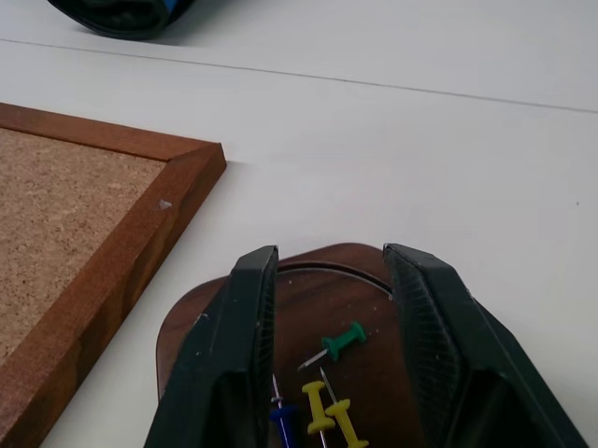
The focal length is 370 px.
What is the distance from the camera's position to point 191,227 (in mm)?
173

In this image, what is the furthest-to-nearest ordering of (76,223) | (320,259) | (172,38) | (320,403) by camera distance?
(172,38), (76,223), (320,259), (320,403)

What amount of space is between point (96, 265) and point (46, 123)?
12.2 cm

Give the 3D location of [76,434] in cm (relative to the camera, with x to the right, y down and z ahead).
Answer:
(-7.1, 6.8, 11.8)

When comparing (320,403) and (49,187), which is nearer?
(320,403)

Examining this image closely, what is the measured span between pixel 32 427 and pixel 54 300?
0.043 m

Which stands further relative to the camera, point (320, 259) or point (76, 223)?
point (76, 223)

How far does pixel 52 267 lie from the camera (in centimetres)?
14.8

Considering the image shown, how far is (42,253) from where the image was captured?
153mm

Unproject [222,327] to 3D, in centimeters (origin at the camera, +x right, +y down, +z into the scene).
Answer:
(-1.2, 1.8, 6.4)

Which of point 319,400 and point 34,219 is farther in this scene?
point 34,219

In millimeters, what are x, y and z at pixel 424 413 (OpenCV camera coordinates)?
(26, 38, 73)

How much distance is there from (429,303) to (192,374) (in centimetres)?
4.4

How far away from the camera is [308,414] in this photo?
0.113 metres

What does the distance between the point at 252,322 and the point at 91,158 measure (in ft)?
0.559

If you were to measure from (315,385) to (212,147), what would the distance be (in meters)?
0.124

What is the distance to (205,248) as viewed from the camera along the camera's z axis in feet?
0.539

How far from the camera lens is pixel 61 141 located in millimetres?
203

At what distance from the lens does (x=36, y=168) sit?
0.189 metres

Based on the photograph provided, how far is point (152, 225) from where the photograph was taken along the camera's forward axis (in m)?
0.156

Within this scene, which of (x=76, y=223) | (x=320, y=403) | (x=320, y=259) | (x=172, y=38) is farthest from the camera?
(x=172, y=38)

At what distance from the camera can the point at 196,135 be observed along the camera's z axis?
0.219 meters

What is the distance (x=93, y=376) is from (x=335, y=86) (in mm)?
212
